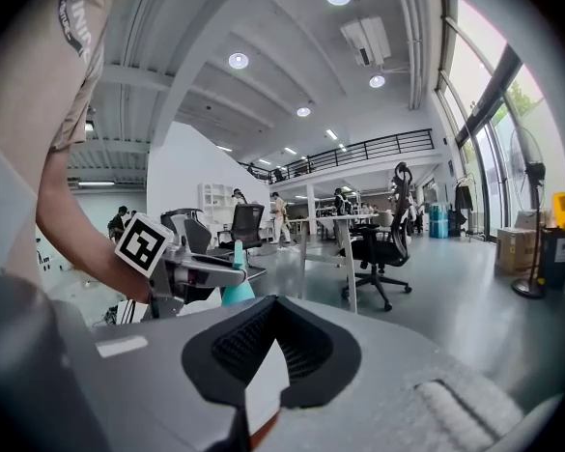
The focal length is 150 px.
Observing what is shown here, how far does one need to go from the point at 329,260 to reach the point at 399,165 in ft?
3.111

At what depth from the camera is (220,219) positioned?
3913mm

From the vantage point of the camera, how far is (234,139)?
23.791 ft

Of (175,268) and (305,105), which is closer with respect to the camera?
(175,268)

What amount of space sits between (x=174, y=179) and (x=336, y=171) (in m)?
5.429

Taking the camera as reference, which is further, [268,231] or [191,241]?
[268,231]

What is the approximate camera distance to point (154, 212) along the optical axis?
82.98 inches

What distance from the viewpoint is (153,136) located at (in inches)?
77.86

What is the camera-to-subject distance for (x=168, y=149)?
2.570 metres

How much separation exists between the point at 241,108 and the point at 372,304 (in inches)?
292.26

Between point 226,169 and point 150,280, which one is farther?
point 226,169

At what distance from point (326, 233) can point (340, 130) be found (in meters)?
5.164

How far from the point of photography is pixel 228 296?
217 mm

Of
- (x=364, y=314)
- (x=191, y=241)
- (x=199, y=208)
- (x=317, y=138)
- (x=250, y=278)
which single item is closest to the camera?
(x=364, y=314)

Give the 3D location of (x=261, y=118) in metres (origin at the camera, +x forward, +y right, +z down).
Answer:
(6.045, -0.974, -5.159)

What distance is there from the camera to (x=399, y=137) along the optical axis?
13.083 ft

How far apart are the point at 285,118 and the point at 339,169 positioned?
377.3 cm

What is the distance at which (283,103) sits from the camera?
5188 millimetres

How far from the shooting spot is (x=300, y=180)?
6.420 metres

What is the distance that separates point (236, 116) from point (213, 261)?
24.741 feet

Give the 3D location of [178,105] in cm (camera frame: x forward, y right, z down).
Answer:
(130.5, -131.9, -155.8)

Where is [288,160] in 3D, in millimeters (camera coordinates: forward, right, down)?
(8013, 349, -3753)

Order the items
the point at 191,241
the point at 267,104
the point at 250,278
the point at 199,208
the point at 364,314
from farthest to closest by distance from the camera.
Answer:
the point at 267,104, the point at 199,208, the point at 250,278, the point at 191,241, the point at 364,314
